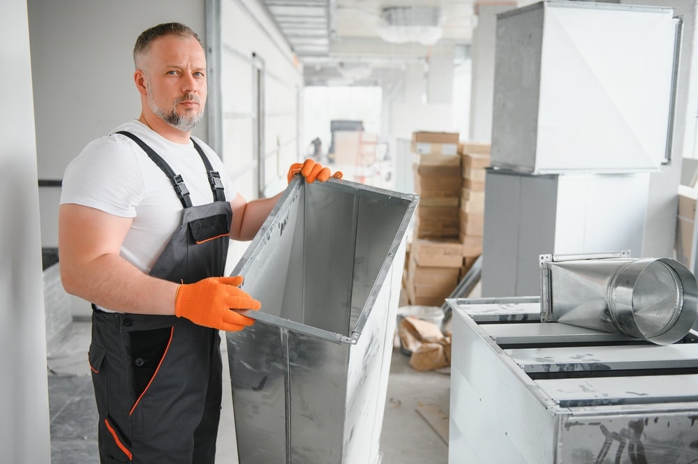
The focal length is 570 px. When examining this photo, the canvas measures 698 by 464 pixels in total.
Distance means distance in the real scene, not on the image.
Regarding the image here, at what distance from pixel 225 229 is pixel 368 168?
49.4 feet

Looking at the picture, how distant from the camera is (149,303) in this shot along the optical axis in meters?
1.44

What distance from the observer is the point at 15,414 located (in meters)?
1.63

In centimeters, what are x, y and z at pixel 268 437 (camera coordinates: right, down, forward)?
(-21, 54, 147)

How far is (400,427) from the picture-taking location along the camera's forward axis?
9.90 ft

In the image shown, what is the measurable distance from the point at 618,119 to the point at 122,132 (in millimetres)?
2377

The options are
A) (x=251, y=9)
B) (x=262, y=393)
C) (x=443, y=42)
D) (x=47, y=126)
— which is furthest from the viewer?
(x=443, y=42)

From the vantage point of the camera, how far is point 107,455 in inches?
66.1

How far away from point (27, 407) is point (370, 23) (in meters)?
10.1

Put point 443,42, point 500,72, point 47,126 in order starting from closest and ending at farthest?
point 500,72 < point 47,126 < point 443,42

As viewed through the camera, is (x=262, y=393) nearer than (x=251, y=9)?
Yes

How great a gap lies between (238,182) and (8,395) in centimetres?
368

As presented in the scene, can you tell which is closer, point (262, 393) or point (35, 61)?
point (262, 393)

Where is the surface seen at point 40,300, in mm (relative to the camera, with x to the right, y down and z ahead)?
(-959, 212, 1756)

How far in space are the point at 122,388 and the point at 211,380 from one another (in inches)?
12.3

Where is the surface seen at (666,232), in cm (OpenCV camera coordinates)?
(190, 0, 337)

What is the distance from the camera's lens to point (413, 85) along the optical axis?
16.2 m

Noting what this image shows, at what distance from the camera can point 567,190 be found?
2.88m

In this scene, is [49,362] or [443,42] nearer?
[49,362]

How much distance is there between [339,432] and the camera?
1342 mm

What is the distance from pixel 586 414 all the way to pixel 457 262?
14.9 feet

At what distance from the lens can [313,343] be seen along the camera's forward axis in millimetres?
1271

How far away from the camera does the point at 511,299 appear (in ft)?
5.96
